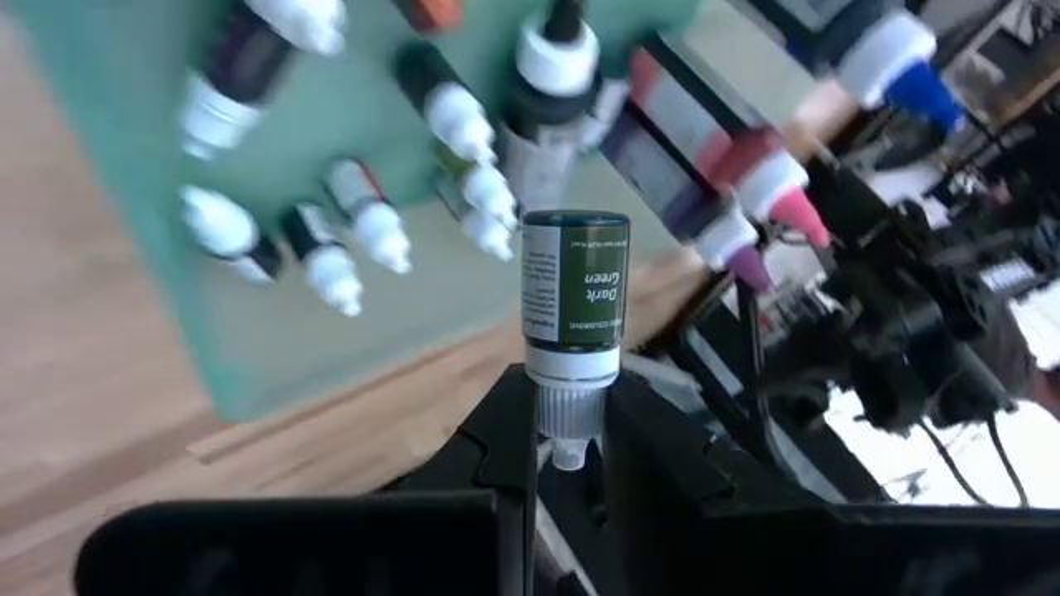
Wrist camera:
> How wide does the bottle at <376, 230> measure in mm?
Around 19 mm across.
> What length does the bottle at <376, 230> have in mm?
Somewhere around 51 mm.
